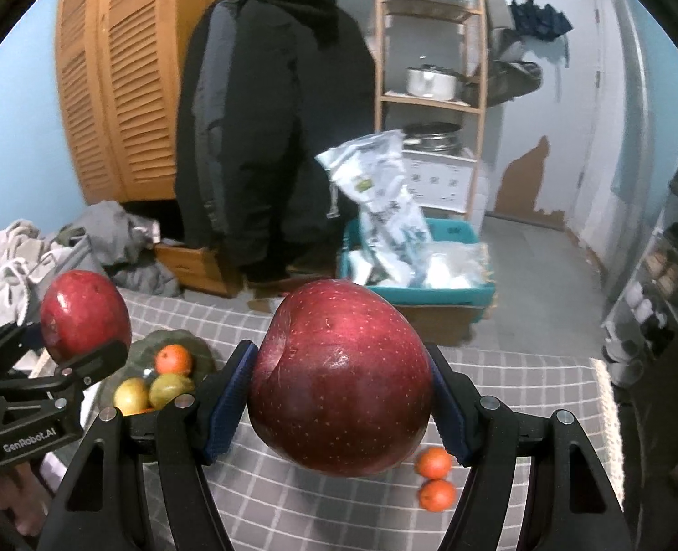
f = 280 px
Not the pixel distance, the real one: how far is the spot at (303, 337) from the spot at (495, 215), in millimetres? Leave out the unit.
=> 1827
Is it the spot at (546, 296) or the spot at (303, 337) that's farther from the camera?
=> spot at (546, 296)
Give me the depth of the spot at (373, 113). (in millimetres) Leave out the unit.
=> 693
Which object, the spot at (214, 188) or the spot at (212, 299), has more distance to the camera?
=> spot at (212, 299)
Can you tell how far the spot at (161, 210) is from the camera, in millimetres? Leave out the unit.
=> 991
Measure the straight-line distance from the spot at (214, 188) to the spot at (373, 113). (in millimetres) Leave out the unit.
=> 475
what is distance of the spot at (495, 215) to the camera
(in millimetres) Leave out the unit.
=> 1555
